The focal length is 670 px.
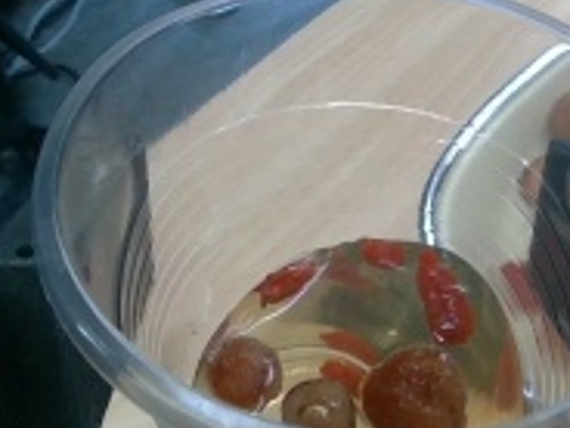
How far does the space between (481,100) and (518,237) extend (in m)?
0.025

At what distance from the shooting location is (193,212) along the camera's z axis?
12.9cm

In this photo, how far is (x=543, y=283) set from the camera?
4.37 inches

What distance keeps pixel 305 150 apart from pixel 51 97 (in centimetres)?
159.7

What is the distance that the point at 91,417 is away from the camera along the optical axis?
82 mm

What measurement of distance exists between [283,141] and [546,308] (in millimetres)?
58

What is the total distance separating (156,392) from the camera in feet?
0.202

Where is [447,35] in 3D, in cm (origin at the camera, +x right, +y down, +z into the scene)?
(2.8, -3.1, 11.4)

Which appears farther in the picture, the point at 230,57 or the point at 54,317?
the point at 230,57

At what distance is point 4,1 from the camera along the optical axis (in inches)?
75.97

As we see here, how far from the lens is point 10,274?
74mm

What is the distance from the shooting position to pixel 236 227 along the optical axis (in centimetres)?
14.1

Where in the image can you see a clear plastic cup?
(376, 258)

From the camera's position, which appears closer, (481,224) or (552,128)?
(552,128)

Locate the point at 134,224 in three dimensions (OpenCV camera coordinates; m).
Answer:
(-0.024, 0.002, 0.108)

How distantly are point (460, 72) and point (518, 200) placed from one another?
0.025 m

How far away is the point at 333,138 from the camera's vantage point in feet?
0.452
